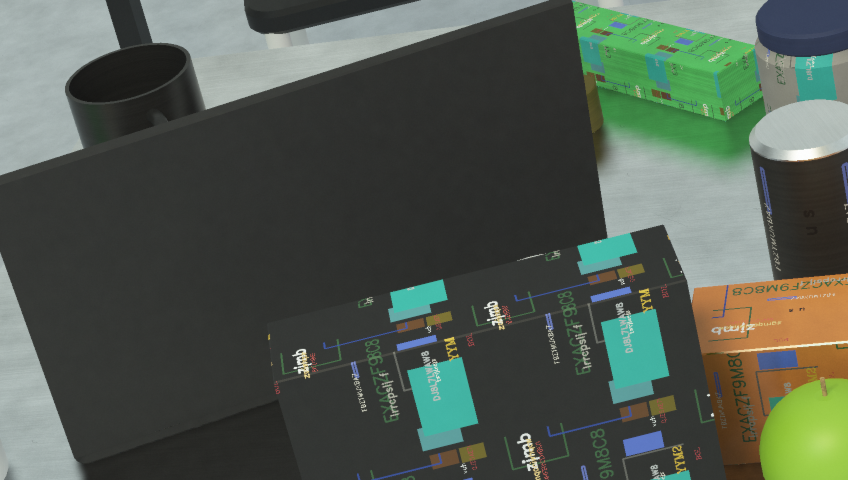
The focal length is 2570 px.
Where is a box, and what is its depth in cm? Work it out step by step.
Position in the image: (667, 62)
Endpoints: (654, 101), (673, 25)
Apparent size = √((673 − 654)² + (101 − 25)²) = 78 px
Physical size ≈ 5.6 cm
Depth = focal length × physical size ÷ apparent size = 2570 × 5.6 ÷ 78 = 184.5 cm
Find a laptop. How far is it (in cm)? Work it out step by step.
Position in the image: (292, 218)
Endpoints: (26, 325), (593, 144)
Apparent size = √((593 − 26)² + (325 − 144)²) = 595 px
Physical size ≈ 34.2 cm
Depth = focal length × physical size ÷ apparent size = 2570 × 34.2 ÷ 595 = 147.7 cm
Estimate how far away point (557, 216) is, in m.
1.520
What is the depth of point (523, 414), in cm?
128.1
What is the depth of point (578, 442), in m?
1.292
